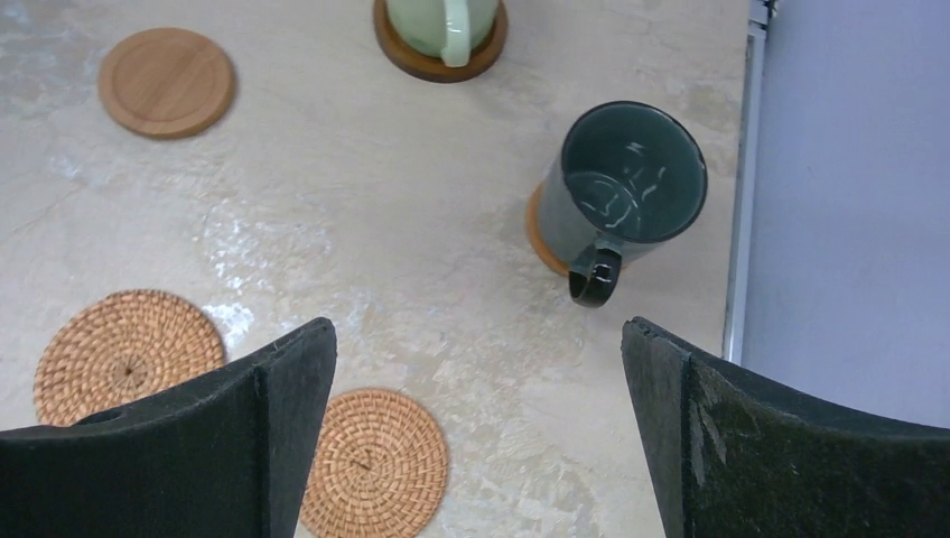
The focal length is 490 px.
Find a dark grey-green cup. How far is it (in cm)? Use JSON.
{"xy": [626, 179], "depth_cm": 36.0}
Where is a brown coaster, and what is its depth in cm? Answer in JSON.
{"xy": [534, 230], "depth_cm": 35.9}
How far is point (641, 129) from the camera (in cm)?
31.0
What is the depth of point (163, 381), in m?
0.302
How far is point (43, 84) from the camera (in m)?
0.342
